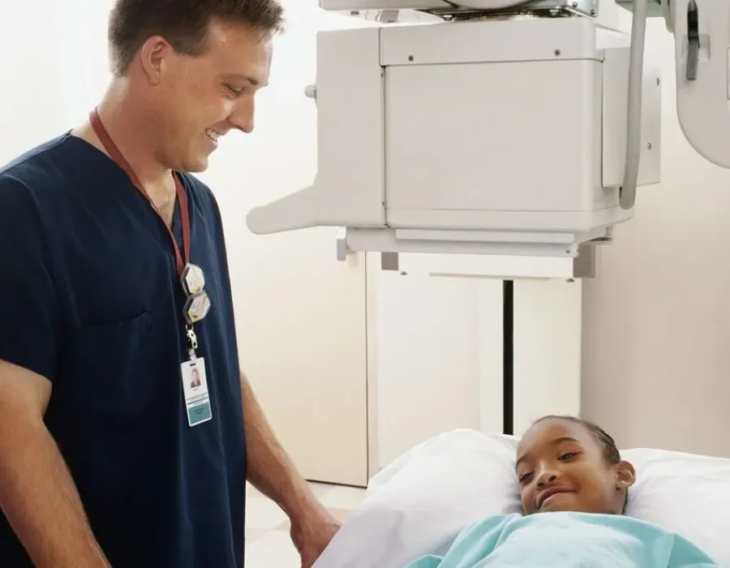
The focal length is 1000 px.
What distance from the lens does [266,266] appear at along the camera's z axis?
3.72 meters

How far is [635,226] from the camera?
3051mm

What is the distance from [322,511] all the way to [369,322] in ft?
6.75

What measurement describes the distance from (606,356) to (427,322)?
0.61 metres

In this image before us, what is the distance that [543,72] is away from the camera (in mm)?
1018

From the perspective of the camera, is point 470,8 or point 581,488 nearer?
point 470,8

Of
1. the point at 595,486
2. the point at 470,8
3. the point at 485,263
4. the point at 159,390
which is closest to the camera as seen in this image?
the point at 470,8

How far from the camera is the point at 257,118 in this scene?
3.61 metres

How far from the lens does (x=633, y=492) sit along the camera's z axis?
5.90ft

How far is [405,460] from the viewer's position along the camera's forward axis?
1.96 meters

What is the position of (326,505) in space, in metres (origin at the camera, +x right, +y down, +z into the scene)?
(-0.14, 0.78, 3.55)

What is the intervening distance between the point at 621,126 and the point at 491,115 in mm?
148

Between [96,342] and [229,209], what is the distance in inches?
98.2

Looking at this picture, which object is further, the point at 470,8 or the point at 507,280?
the point at 507,280

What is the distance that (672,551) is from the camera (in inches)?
57.3

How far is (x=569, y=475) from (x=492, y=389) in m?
1.25

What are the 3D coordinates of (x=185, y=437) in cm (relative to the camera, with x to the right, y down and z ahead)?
(-25, 21, 140)

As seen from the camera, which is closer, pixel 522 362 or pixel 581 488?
pixel 581 488

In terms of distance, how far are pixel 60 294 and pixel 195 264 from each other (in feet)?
0.86

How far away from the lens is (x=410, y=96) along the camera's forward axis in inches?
42.2

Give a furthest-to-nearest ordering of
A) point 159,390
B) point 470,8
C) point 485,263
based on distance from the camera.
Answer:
point 485,263 → point 159,390 → point 470,8

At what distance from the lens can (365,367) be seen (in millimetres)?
3650

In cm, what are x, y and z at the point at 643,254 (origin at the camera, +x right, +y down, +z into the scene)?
(85, -9, 305)
